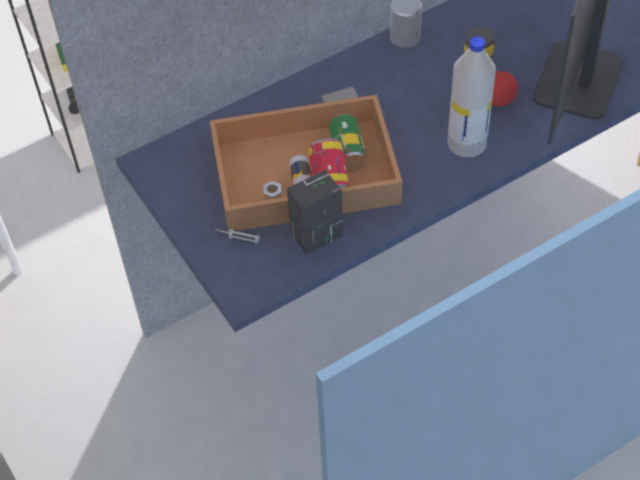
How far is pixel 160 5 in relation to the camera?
8.556 feet

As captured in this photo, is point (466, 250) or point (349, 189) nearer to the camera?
point (349, 189)

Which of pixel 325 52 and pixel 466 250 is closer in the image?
pixel 325 52

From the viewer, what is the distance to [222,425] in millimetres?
3306

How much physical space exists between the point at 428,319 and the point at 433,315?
12 mm

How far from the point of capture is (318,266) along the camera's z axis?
2.464 m

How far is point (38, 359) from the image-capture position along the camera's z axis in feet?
11.331

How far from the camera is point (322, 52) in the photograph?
119.29 inches

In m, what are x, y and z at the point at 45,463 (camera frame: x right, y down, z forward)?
(-0.759, 0.618, 3.252)

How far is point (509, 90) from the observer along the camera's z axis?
266.4 centimetres

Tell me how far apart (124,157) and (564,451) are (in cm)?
131.5

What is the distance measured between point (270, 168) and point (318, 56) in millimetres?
526

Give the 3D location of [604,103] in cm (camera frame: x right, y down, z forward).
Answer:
(65.3, -31.3, 270.0)

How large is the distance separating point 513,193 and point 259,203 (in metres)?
1.498

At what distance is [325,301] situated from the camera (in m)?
3.544

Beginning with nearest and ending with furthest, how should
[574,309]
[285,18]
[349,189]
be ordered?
[574,309] < [349,189] < [285,18]

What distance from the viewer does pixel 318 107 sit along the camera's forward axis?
263.3cm
